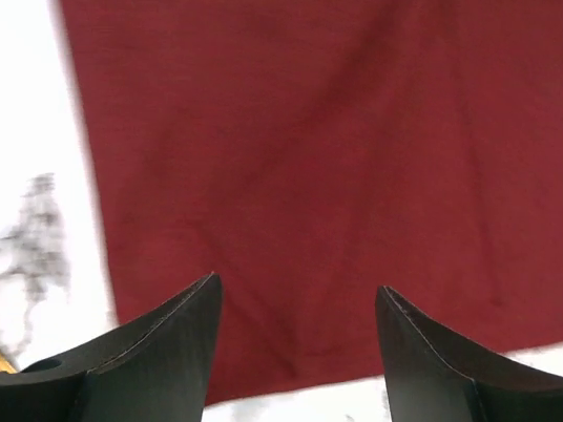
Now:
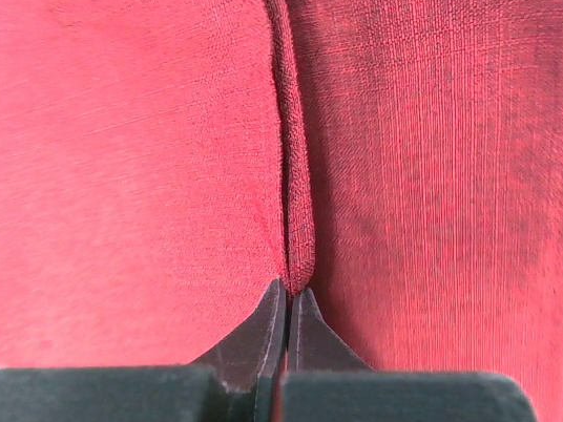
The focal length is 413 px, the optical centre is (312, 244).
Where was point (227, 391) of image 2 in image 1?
on the gripper
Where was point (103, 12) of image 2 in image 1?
out of view
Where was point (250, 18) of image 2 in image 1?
out of view
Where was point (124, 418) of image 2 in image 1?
on the gripper
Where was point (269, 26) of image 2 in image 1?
out of view
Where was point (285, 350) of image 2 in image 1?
on the gripper
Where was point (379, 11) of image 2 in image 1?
out of view
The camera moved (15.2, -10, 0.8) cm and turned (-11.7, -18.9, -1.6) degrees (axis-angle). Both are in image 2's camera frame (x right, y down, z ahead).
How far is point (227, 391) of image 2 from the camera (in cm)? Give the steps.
In image 1: it moves with the camera, so can't triangulate
Depth ~ 4.2 cm
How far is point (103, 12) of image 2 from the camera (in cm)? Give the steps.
In image 1: out of view, so can't triangulate
Depth ~ 15.1 cm
